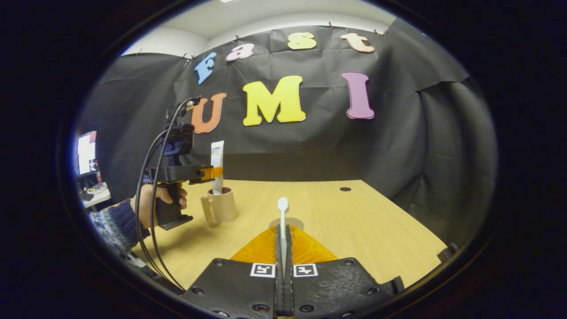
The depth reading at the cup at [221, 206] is 12.0 inches.
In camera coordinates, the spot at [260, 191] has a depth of 23.4 inches.
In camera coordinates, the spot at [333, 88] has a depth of 24.4 inches.
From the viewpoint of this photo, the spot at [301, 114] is 26.8 inches away.
